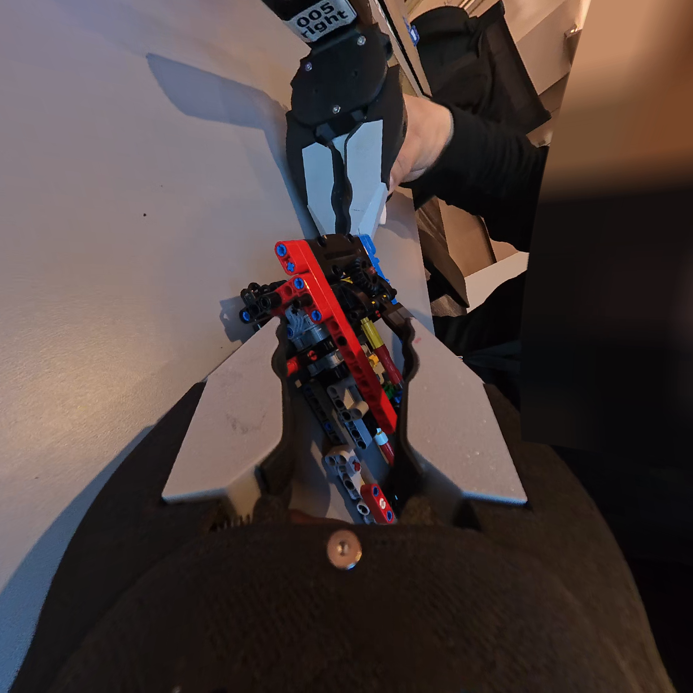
farther one between the spot at [480, 364] and the spot at [598, 572] - the spot at [480, 364]
camera range to the lego model at [337, 337] - 14 centimeters
estimated depth of the spot at [221, 45] - 23 centimeters
proximity winner the spot at [353, 391] vs the pale table at [112, 262] - the pale table at [112, 262]
viewer distance to the spot at [361, 192] - 20 centimeters
the spot at [371, 340] camera range - 16 centimeters
the spot at [287, 77] depth - 29 centimeters
